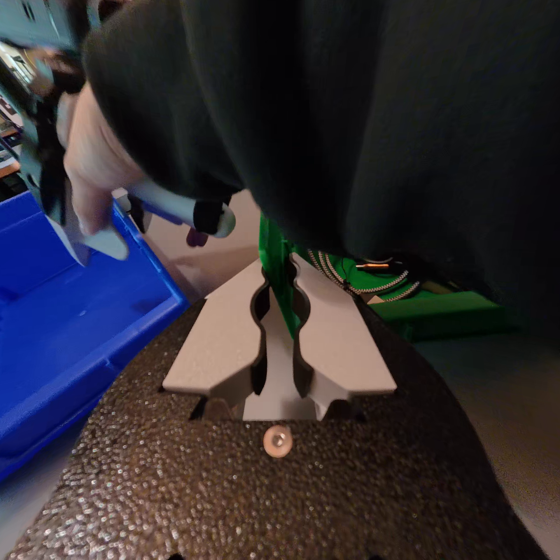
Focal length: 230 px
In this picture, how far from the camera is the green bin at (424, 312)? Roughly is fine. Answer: 5 in
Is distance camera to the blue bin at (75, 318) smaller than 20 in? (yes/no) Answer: yes
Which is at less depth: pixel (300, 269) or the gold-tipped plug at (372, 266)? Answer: pixel (300, 269)
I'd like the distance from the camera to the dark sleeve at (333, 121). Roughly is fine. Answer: 2 in
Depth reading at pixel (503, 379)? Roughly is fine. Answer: 6 in
